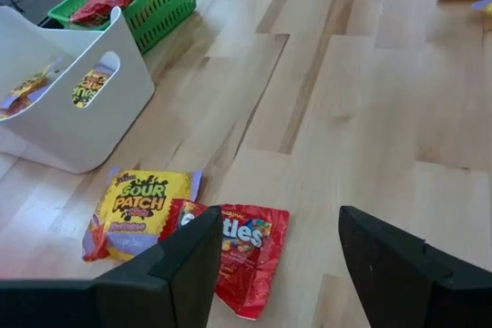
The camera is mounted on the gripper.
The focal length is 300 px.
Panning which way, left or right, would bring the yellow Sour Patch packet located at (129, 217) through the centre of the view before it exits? left
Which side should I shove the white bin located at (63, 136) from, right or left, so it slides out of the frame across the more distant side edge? left
